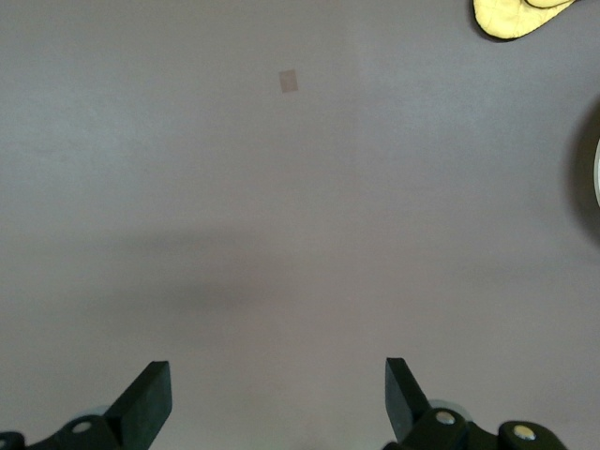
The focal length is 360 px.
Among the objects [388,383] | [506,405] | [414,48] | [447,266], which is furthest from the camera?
[506,405]

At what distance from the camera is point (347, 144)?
533mm

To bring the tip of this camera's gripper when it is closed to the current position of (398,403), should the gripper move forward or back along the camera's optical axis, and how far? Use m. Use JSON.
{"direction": "back", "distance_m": 0.037}

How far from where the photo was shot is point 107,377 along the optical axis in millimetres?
617

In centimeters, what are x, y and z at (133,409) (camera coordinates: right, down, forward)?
(-5.5, 5.9, 11.8)

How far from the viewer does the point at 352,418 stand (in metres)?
0.615

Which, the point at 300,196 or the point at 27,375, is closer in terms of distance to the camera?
the point at 300,196

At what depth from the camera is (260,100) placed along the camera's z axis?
0.526m

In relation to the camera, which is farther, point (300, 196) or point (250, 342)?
point (250, 342)

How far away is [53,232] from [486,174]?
673 mm

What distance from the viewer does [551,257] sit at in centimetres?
55.3

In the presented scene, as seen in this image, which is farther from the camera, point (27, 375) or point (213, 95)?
point (27, 375)

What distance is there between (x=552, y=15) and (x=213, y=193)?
528 mm

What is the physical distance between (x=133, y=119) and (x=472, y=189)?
20.30 inches

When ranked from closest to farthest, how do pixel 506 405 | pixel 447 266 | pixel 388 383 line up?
pixel 388 383 → pixel 447 266 → pixel 506 405

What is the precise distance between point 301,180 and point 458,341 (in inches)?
14.24

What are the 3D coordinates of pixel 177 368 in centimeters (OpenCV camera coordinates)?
(-21.1, 23.6, 60.9)

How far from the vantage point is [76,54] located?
1.716 feet

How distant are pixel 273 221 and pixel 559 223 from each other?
43.2 cm

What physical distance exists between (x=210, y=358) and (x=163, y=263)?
0.578ft

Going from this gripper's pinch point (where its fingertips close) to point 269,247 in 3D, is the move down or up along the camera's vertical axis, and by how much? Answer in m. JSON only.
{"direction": "up", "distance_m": 0.033}

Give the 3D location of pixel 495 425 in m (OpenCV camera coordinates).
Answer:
(0.325, 0.331, 0.608)

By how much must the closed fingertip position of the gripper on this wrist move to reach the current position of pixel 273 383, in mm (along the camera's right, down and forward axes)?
(-39, 198, 444)

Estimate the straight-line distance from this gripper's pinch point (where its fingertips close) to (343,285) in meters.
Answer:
0.415

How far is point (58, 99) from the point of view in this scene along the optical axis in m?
0.535

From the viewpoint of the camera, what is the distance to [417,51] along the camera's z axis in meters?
0.507

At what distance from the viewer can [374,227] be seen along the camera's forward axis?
55.3 cm
